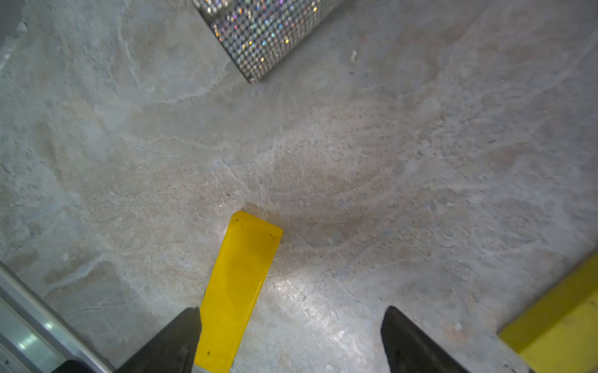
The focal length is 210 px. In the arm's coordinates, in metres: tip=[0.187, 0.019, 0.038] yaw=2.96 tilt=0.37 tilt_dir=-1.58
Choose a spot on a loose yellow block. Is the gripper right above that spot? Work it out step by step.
Loose yellow block: at (239, 283)
Spot straight below the gripper: (293, 279)
Offset right in the picture ≈ -0.029 m
Offset up in the picture ≈ 0.004 m
Picture right, in the arm's axes = (cos(yaw), sin(yaw)) = (cos(2.96), sin(2.96)) = (-0.984, 0.181)
Picture up, in the arm's axes = (-sin(yaw), cos(yaw)) = (-0.181, -0.984)
Move = offset right · picture right + offset up · picture up = -0.029 · (-0.984, 0.181) + 0.004 · (-0.181, -0.984) = (0.028, -0.009) m
Goal = tip + move = (0.187, 0.019) + (0.028, -0.009) = (0.215, 0.010) m
Distance to move = √(0.028² + (-0.009)²) = 0.029 m
Lined up (within 0.02 m)? 0.029 ≥ 0.02, so no
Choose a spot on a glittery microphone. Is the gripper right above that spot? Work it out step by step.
Glittery microphone: at (258, 32)
Spot straight below the gripper: (293, 279)
Offset right in the picture ≈ -0.012 m
Offset up in the picture ≈ 0.113 m
Picture right, in the arm's axes = (cos(yaw), sin(yaw)) = (cos(2.96), sin(2.96)) = (-0.984, 0.181)
Picture up, in the arm's axes = (-sin(yaw), cos(yaw)) = (-0.181, -0.984)
Move = offset right · picture right + offset up · picture up = -0.012 · (-0.984, 0.181) + 0.113 · (-0.181, -0.984) = (-0.009, -0.113) m
Goal = tip + move = (0.187, 0.019) + (-0.009, -0.113) = (0.178, -0.094) m
Distance to move = √((-0.009)² + (-0.113)²) = 0.113 m
Lined up (within 0.02 m)? 0.113 ≥ 0.02, so no
